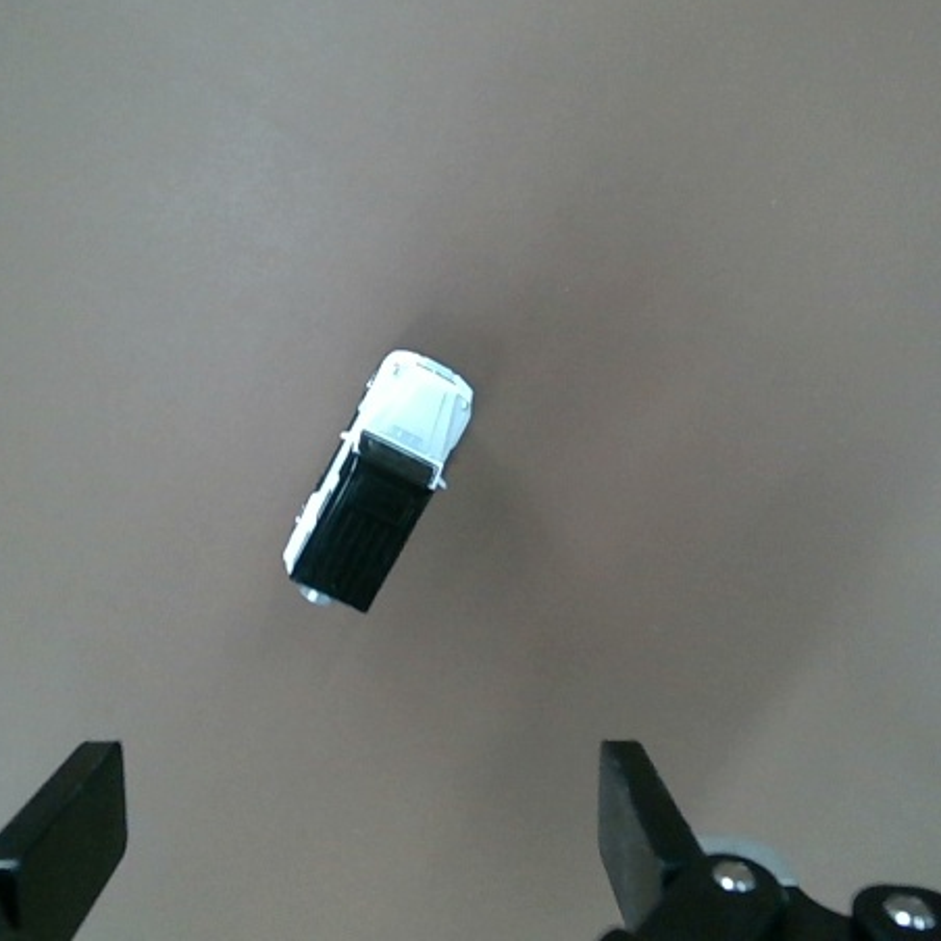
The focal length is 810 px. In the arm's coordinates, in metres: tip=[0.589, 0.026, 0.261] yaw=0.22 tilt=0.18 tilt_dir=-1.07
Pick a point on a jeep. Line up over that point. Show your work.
Jeep: pixel (377, 490)
Spot straight below the gripper: (368, 461)
Gap right in the picture ≈ 0.004 m
Gap up in the picture ≈ -0.014 m
Picture right, in the arm's axes = (cos(yaw), sin(yaw)) = (cos(0.22), sin(0.22)) = (0.976, 0.218)
Picture up, in the arm's axes = (-sin(yaw), cos(yaw)) = (-0.218, 0.976)
Move = gap right · picture right + gap up · picture up = 0.004 · (0.976, 0.218) + (-0.014) · (-0.218, 0.976) = (0.007, -0.013) m
Goal = tip + move = (0.589, 0.026) + (0.007, -0.013) = (0.596, 0.013) m
Distance to move = √(0.007² + (-0.013)²) = 0.015 m
Lined up before moving (within 0.02 m)? 0.015 < 0.02, so yes
